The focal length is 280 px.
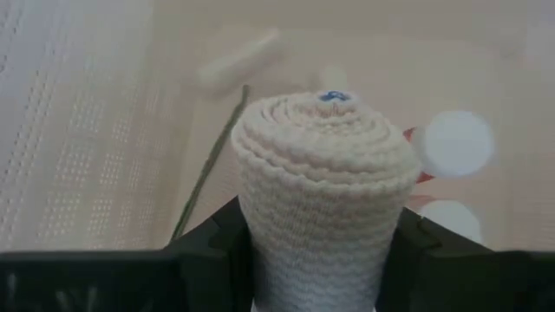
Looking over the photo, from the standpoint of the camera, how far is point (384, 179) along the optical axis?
2.38 inches

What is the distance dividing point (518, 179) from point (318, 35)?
0.650ft

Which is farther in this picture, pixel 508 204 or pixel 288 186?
pixel 508 204

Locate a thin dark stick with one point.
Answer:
[209, 165]

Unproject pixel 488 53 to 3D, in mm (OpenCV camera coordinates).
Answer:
(177, -87, 235)

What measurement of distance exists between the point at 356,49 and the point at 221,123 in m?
0.135

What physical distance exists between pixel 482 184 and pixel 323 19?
0.191 m

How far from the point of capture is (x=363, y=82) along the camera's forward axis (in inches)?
9.50

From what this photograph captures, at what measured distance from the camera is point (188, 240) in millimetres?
65

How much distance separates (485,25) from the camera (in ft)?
0.785

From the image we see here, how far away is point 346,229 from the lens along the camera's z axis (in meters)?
0.061

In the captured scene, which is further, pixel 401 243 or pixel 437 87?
pixel 437 87

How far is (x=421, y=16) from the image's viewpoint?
0.809ft

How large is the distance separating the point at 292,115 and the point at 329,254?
3.4 cm

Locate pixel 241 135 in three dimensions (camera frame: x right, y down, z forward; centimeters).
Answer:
(-0.9, -0.5, 6.7)

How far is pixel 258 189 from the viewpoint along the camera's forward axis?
64 mm

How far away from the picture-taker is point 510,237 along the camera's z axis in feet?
0.679

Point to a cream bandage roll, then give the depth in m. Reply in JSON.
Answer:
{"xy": [323, 174], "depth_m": 0.059}
